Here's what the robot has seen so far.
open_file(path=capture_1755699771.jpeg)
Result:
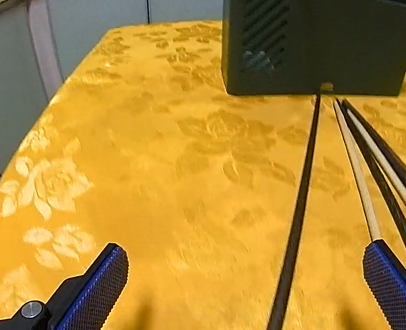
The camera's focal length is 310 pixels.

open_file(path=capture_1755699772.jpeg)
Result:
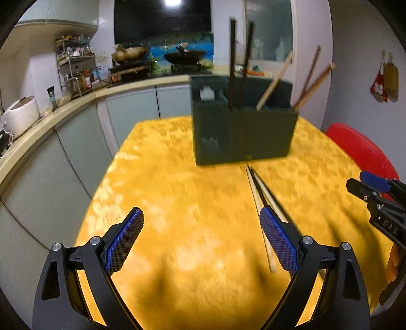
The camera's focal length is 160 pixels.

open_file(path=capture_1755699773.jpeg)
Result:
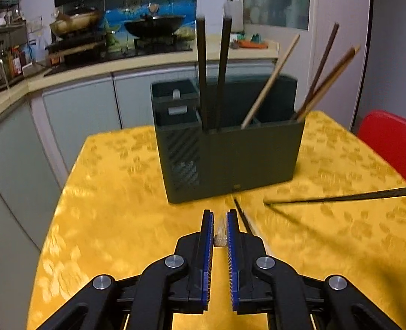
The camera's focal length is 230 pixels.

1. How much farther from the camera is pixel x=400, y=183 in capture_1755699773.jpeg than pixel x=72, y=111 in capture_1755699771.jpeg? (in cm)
4.7 cm
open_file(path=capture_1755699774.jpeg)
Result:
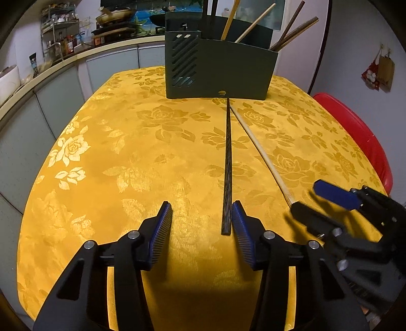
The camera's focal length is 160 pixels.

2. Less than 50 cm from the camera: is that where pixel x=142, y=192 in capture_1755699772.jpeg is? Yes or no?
yes
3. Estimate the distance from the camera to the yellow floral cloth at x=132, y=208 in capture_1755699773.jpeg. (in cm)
33.7 cm
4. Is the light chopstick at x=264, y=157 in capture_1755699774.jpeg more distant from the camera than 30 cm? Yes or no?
no
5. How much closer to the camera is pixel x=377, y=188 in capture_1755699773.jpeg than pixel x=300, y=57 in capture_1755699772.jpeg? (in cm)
21.3 cm
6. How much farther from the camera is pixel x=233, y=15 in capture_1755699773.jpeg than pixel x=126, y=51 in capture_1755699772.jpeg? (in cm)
43.4 cm
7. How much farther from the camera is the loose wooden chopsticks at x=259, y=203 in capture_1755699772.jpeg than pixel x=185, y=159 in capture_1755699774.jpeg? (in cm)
5.8 cm
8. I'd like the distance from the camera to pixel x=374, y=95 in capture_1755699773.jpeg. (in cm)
173.2 cm
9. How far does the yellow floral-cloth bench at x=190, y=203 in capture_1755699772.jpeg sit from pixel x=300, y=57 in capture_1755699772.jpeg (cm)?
89.0 cm
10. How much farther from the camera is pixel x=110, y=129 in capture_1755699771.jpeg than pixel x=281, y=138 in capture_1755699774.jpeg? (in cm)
5.1 cm
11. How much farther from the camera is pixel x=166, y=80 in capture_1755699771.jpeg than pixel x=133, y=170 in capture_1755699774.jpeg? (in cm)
17.8 cm
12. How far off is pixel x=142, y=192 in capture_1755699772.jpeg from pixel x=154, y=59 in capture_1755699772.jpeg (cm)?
140.5 cm
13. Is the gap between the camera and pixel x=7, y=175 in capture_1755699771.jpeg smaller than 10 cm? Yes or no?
no
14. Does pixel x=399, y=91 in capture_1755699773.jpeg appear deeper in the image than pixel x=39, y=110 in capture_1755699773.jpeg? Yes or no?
yes
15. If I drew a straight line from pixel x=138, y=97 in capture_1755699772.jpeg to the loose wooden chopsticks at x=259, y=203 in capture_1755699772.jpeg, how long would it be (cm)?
94.2 cm
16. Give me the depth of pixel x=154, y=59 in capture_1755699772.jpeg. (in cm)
114.3 cm
